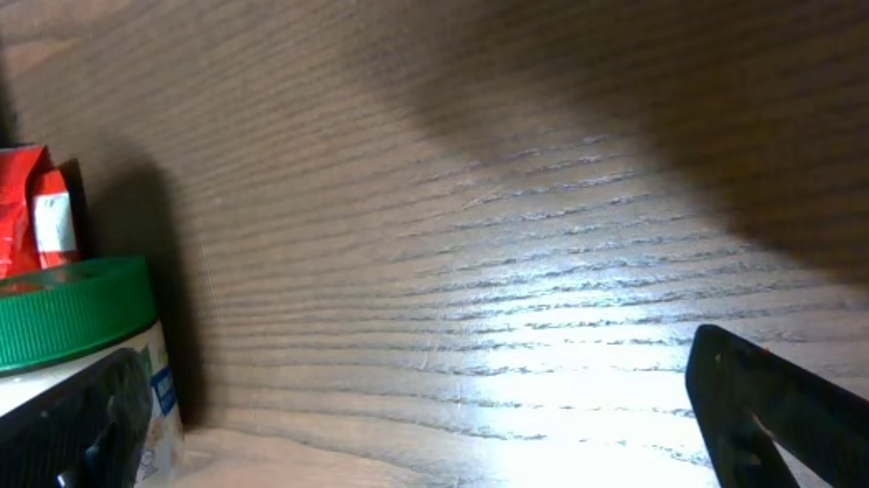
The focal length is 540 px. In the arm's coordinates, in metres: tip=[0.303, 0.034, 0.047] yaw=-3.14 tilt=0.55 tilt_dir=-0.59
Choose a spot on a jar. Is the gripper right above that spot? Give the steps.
Jar: at (33, 325)
Where the gripper would land: (504, 289)
Error right in the picture ≈ -0.135 m
Error up in the picture ≈ -0.019 m
Picture right, in the arm's axes = (cos(yaw), sin(yaw)) = (cos(-3.14), sin(-3.14)) = (-1.000, -0.002)
Picture up, in the arm's axes = (-sin(yaw), cos(yaw)) = (0.002, -1.000)
Move = error right * picture right + error up * picture up = -0.135 * (-1.000, -0.002) + (-0.019) * (0.002, -1.000) = (0.135, 0.019) m
Goal = tip + move = (0.303, 0.034) + (0.135, 0.019) = (0.438, 0.053) m
Distance to move = sqrt(0.135^2 + 0.019^2) = 0.136 m
Lined up (within 0.02 m)? 0.136 >= 0.02, so no
